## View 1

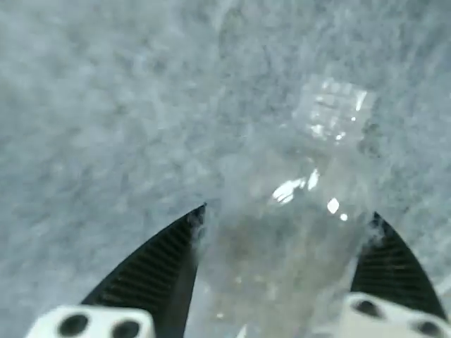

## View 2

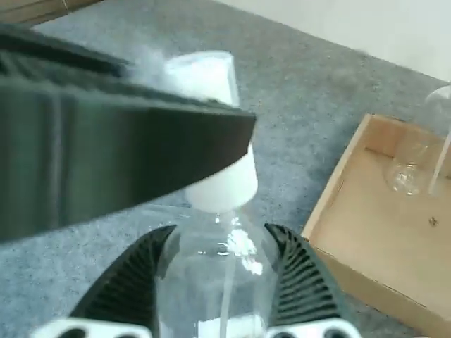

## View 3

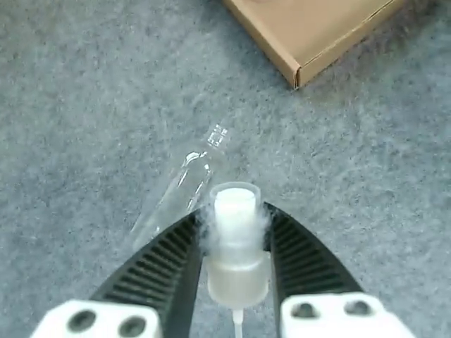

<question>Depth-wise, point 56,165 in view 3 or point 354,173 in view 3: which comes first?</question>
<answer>Point 354,173 in view 3</answer>
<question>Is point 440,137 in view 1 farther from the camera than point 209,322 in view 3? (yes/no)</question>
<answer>No</answer>
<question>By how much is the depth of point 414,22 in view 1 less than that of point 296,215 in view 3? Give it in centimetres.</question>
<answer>15.1 centimetres</answer>
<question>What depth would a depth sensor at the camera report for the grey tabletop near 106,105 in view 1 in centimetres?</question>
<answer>10.8 centimetres</answer>
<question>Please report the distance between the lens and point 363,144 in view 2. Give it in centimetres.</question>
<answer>30.6 centimetres</answer>
